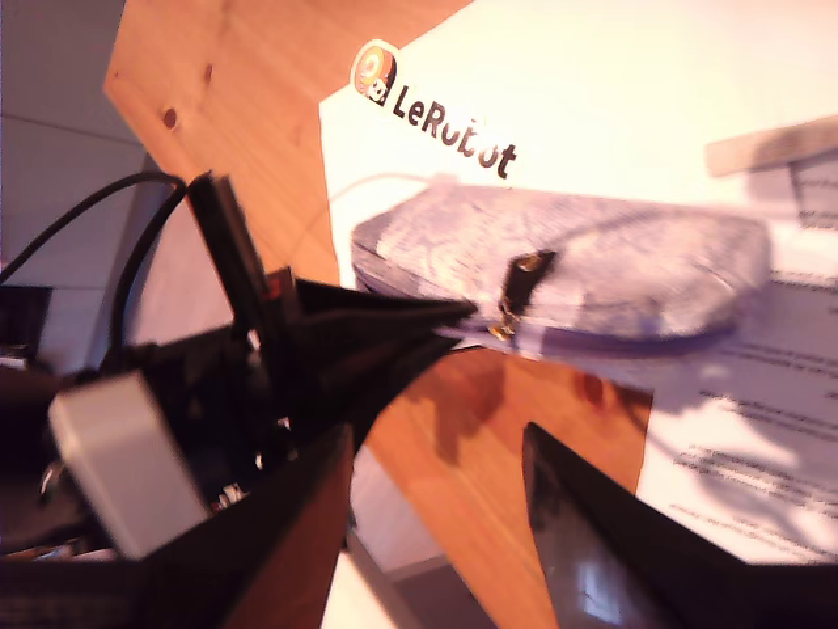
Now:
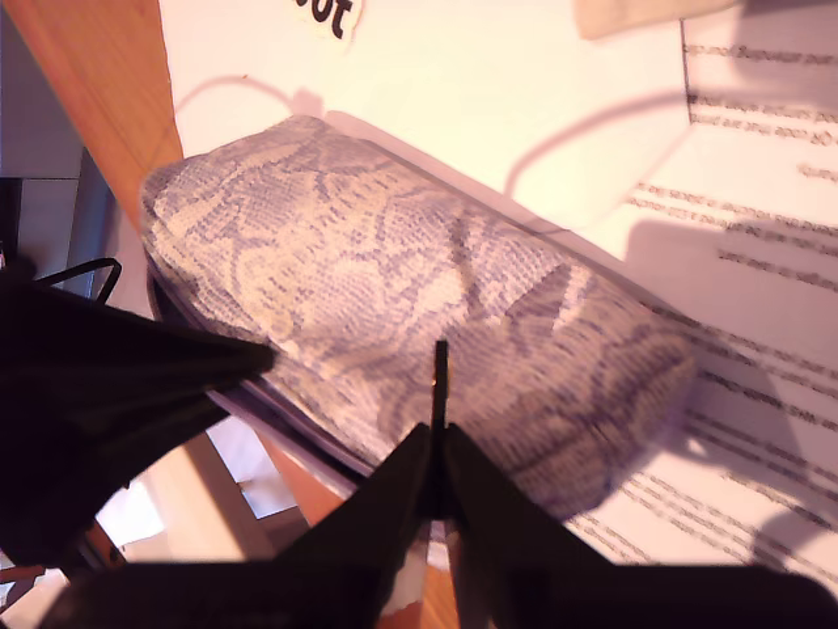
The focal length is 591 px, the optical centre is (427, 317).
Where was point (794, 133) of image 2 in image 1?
out of view
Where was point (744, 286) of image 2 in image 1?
out of view
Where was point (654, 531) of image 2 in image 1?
[816, 512]
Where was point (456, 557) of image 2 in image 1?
on the gripper
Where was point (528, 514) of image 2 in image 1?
on the gripper
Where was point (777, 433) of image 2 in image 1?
out of view
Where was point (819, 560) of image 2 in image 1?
out of view
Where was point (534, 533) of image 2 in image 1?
on the gripper
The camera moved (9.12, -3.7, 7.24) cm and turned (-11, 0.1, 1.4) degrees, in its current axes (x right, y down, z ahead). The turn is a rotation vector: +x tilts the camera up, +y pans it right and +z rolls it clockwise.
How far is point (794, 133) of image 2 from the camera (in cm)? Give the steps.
Same point in image 1: out of view, so can't triangulate
Depth ~ 14.3 cm
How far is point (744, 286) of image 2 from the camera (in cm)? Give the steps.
Same point in image 1: out of view, so can't triangulate
Depth ~ 15.6 cm
